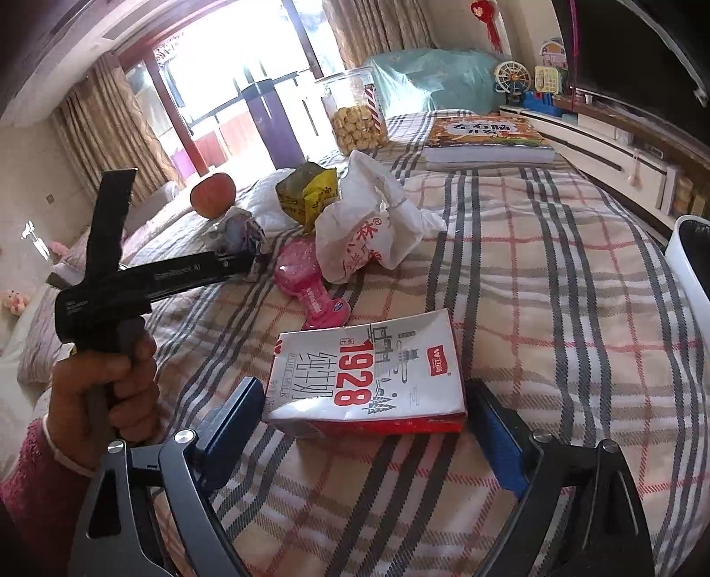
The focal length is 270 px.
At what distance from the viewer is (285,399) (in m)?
0.108

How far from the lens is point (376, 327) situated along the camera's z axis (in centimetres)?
12.2

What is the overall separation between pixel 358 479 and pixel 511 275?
5.58 inches

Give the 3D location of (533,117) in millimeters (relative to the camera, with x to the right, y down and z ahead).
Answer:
(991, -1073, 1050)

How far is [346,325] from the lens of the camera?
0.542 ft

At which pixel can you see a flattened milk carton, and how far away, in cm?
(368, 382), 10.5 cm

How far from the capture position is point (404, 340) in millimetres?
113

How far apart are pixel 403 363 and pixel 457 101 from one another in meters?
1.805

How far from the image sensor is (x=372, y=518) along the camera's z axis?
8.8 cm

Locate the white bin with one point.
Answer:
(688,266)

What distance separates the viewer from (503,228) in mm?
174

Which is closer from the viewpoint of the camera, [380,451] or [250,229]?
[380,451]

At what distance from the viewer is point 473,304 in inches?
5.68

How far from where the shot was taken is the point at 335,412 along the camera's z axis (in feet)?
0.325

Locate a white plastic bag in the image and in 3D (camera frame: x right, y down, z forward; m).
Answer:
[373, 222], at (0.008, -0.052, 0.167)

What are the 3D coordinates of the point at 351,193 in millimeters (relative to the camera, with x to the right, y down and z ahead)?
(-6, -68, 157)

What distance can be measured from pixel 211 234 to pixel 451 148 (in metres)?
0.274

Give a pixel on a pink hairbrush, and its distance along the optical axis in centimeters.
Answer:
[306,284], 19.1 centimeters

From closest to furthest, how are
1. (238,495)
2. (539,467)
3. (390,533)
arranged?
1. (539,467)
2. (390,533)
3. (238,495)

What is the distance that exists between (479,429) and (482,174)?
0.839 feet

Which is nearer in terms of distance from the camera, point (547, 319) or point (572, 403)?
point (572, 403)
